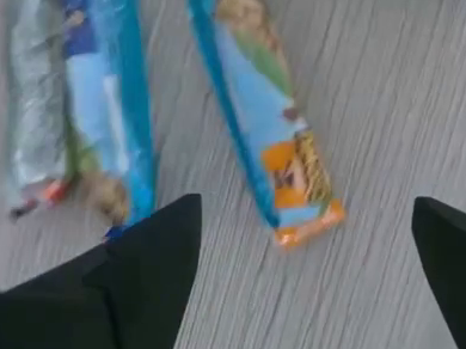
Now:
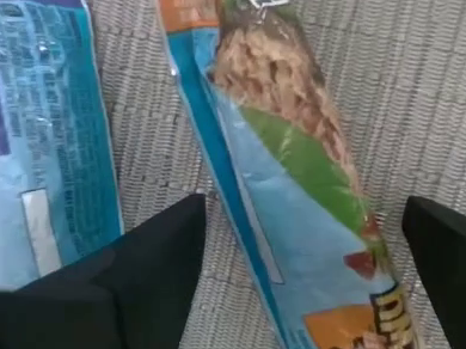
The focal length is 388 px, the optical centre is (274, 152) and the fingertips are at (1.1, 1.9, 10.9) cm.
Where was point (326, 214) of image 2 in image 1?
[272, 87]
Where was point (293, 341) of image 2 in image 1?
[254, 169]
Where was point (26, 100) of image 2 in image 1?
[108, 24]
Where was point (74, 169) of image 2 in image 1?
[128, 68]
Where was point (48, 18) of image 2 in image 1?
out of view
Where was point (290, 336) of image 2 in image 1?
[253, 167]
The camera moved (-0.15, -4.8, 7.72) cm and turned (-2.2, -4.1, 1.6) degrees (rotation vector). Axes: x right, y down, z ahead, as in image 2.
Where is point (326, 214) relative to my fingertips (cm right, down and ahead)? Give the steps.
In image 1: (272, 87)
Lens distortion: small
Corrected for the turn = (272, 87) rotated by (2.2, 4.1, -1.6) degrees = (298, 71)
Disparity in y = 71 − 214 = -143 px
Pixels from centre = 71 − 152 = -81 px
Depth = (focal length × move down − pixels from centre × move ahead) ÷ disparity = (388 × (-4.8) − (-81) × 7.72) ÷ (-143) = (-1862.4 − (-625.32)) ÷ (-143) = -1237.08 ÷ (-143) = 8.7 cm
Right of the camera = (x − centre x) × depth ÷ focal length = (326 − 274) × 8.7 ÷ 388 = 1.2 cm
Down from the camera = (y − centre y) × depth ÷ focal length = (214 − 152) × 8.7 ÷ 388 = 1.4 cm
Offset = (right, down, depth) − fingertips = (1.2, 1.4, 8.7) − (1.1, 1.9, 10.9) = (0.1, -0.5, -2.2) cm
Would closing now pinch that exact spot? maybe
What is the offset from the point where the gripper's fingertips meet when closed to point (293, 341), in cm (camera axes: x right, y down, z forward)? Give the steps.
In image 1: (254, 169)
Lens distortion: small
Corrected for the turn = (254, 169) rotated by (2.2, 4.1, -1.6) degrees = (282, 154)
Disparity in y = 154 − 341 = -187 px
Pixels from centre = 154 − 152 = 2 px
Depth = (focal length × move down − pixels from centre × move ahead) ÷ disparity = (388 × (-4.8) − 2 × 7.72) ÷ (-187) = (-1862.4 − 15.44) ÷ (-187) = -1877.84 ÷ (-187) = 10.0 cm
Right of the camera = (x − centre x) × depth ÷ focal length = (293 − 274) × 10.0 ÷ 388 = 0.5 cm
Down from the camera = (y − centre y) × depth ÷ focal length = (341 − 152) × 10.0 ÷ 388 = 4.9 cm
Offset = (right, down, depth) − fingertips = (0.5, 4.9, 10.0) − (1.1, 1.9, 10.9) = (-0.6, 3.0, -0.9) cm
Would closing now pinch that exact spot? no
